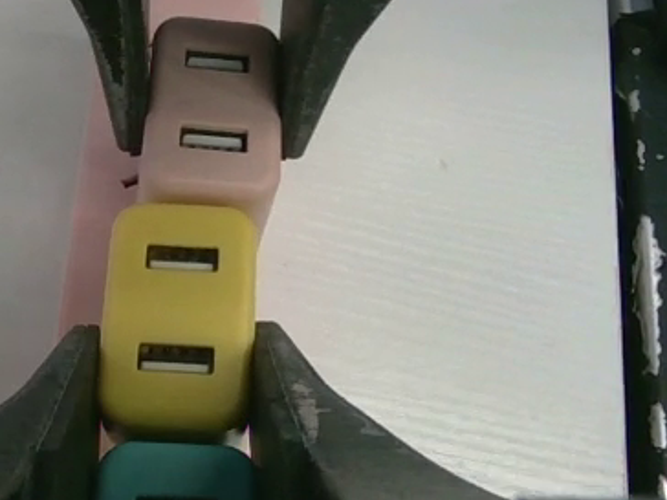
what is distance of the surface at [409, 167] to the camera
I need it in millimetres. 240 mm
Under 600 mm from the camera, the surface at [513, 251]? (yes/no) yes
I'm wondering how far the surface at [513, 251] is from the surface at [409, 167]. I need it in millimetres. 38 mm
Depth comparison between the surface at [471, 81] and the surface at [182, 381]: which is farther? the surface at [471, 81]
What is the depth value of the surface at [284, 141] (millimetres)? 157 mm
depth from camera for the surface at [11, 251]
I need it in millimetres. 201 mm
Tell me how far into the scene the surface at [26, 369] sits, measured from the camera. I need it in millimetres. 190 mm
